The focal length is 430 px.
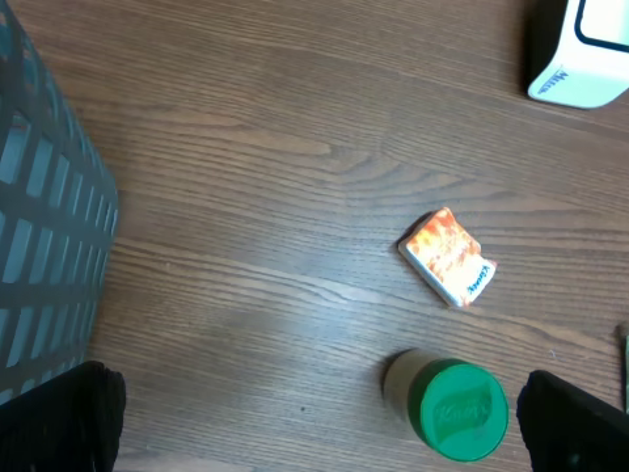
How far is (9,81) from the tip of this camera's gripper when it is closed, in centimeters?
14.7

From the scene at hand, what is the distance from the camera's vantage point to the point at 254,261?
1.215ft

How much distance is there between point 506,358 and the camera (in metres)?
0.388

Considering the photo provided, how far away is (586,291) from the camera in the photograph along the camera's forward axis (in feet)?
1.340

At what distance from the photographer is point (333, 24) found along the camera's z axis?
1.358 ft

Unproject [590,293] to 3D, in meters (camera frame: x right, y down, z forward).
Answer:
(0.268, 0.055, 0.409)

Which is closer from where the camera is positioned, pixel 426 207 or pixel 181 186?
pixel 181 186

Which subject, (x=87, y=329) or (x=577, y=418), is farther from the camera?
(x=87, y=329)

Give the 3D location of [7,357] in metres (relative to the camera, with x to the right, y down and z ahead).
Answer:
(-0.129, 0.051, 0.177)

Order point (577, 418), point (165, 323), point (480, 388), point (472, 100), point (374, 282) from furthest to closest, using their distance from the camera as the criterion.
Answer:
1. point (472, 100)
2. point (374, 282)
3. point (165, 323)
4. point (480, 388)
5. point (577, 418)

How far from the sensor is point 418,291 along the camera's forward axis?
38.6cm

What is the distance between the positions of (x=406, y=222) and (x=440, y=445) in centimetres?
18.9

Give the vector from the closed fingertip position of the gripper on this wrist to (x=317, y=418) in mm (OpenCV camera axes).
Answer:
(3, 120, 263)

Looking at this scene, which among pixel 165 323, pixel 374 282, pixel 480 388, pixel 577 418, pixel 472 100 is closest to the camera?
pixel 577 418

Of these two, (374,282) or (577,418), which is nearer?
(577,418)

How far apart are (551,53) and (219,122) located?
1.017 ft

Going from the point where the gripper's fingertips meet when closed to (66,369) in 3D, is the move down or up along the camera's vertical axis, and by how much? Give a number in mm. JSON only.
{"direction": "down", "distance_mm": 48}

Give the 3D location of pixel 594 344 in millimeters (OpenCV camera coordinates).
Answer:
(268, 103, 402)

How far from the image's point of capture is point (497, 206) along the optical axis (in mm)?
409

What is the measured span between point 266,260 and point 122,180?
141 mm

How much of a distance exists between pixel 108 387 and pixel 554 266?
16.47 inches

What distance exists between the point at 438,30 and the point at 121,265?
376mm

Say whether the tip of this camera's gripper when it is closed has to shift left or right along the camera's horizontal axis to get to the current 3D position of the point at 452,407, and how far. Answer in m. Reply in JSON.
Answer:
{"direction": "right", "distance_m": 0.095}

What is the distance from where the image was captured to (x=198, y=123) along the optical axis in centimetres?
38.1

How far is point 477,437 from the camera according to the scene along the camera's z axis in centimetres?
28.9

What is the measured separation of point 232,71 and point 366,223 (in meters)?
0.187

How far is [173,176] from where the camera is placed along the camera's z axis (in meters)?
0.372
